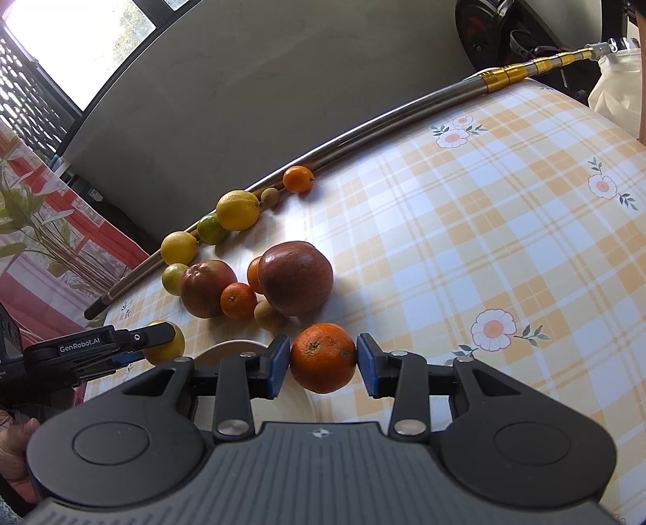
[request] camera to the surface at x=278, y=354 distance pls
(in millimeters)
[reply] 115 millimeters
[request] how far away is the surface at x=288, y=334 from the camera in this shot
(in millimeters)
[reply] 266 millimeters
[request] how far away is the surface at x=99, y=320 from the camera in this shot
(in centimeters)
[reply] 79.7 centimeters
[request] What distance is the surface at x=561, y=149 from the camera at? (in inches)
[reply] 8.2 inches
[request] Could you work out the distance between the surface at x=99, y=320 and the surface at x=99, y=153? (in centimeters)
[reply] 102.4 centimeters
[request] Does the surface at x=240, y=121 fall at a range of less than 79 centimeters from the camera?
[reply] No
